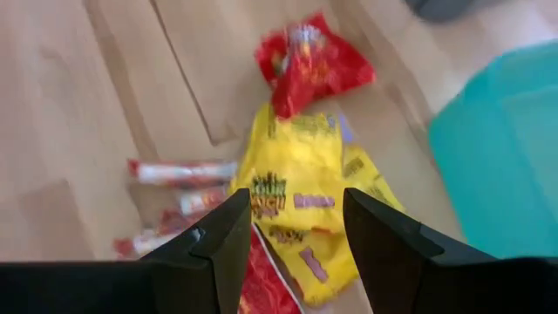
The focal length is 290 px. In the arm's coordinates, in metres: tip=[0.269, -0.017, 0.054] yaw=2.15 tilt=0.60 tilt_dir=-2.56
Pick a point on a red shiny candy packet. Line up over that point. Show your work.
Red shiny candy packet: at (312, 65)
Spot straight below the gripper: (297, 210)
Gap right in the picture ≈ 0.010 m
Gap up in the picture ≈ 0.089 m
Picture right, in the arm's axes = (cos(yaw), sin(yaw)) = (cos(2.15), sin(2.15)) = (-0.547, 0.837)
Picture up, in the arm's axes = (-sin(yaw), cos(yaw)) = (-0.837, -0.547)
Move = gap right × picture right + gap up × picture up = 0.010 × (-0.547, 0.837) + 0.089 × (-0.837, -0.547) = (-0.080, -0.040) m
New position = tip + move = (0.269, -0.017) + (-0.080, -0.040) = (0.189, -0.057) m
Distance to move = √((-0.080)² + (-0.040)²) = 0.089 m
Lined up already (within 0.02 m)? 0.089 ≥ 0.02, so no
